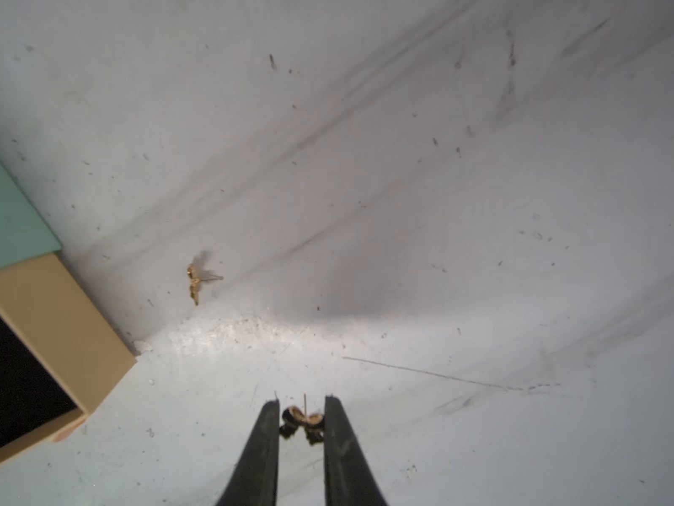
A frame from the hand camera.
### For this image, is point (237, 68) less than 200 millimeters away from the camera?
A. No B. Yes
B

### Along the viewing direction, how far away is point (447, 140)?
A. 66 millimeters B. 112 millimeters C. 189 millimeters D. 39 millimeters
B

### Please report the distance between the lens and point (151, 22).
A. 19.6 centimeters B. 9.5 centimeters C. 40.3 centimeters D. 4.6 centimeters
B

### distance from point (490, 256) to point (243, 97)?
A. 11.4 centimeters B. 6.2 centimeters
A

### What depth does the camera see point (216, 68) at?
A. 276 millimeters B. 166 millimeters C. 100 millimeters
C

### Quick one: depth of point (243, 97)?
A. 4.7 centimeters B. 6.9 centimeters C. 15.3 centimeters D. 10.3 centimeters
D

